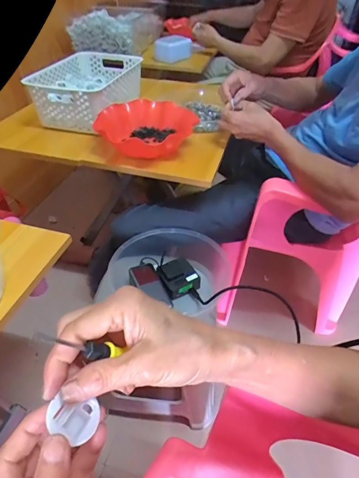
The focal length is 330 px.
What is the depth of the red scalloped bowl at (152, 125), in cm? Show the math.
Opposite edges: (93, 124), (191, 133)
Actual span ≈ 23.5 cm
Span in the image = √((191 − 93)² + (133 − 124)²) = 98 px
Distance = focal length × actual span / span in the image = 330 × 23.5 / 98 = 79.1 cm
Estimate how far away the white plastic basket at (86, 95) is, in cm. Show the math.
Opposite edges: (21, 81), (140, 81)
Actual span ≈ 32.1 cm
Span in the image = 140 − 21 = 119 px
Distance = focal length × actual span / span in the image = 330 × 32.1 / 119 = 89.0 cm
